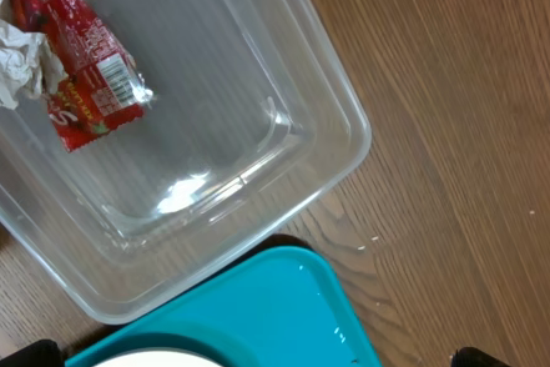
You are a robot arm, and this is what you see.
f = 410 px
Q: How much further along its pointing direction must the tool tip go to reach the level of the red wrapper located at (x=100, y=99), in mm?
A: 202mm
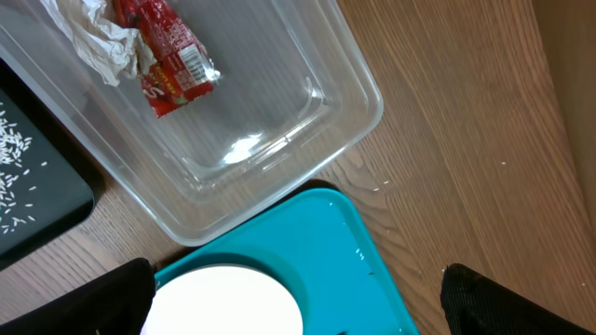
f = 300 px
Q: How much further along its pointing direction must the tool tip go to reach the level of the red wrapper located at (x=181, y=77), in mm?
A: 203mm
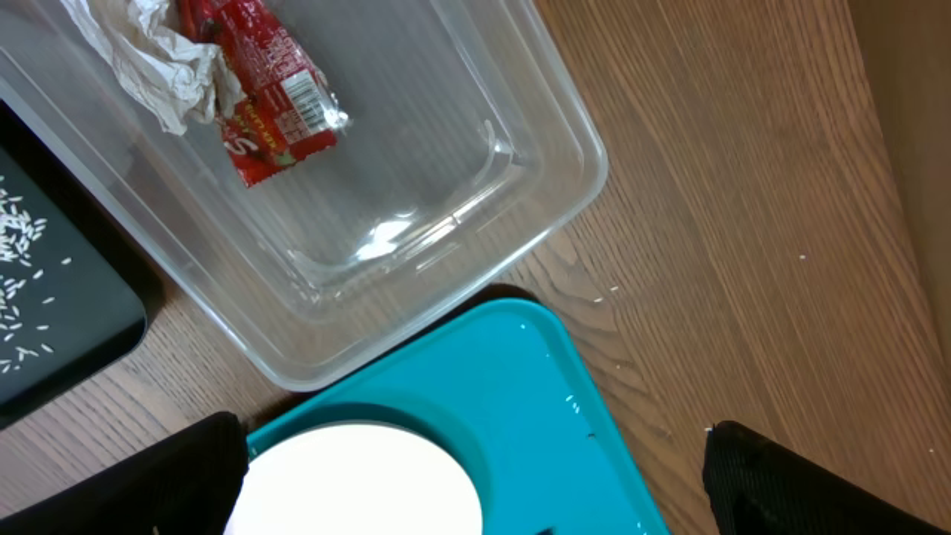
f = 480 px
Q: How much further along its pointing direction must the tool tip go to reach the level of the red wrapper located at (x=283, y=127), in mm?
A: 197mm
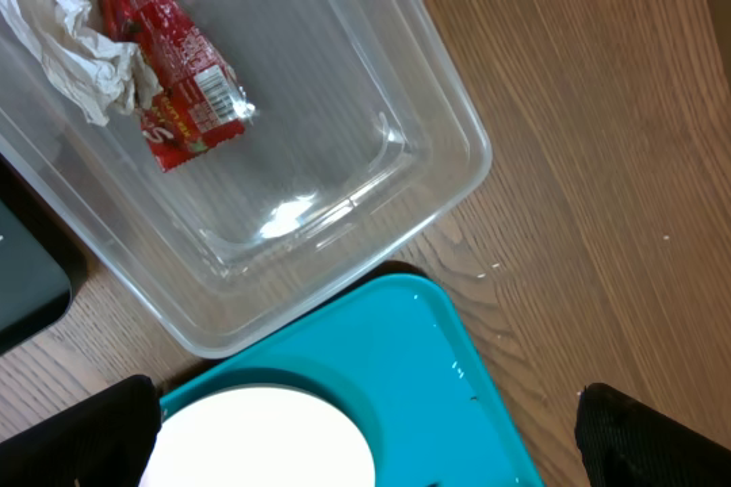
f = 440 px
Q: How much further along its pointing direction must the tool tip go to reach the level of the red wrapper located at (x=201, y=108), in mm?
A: 204mm
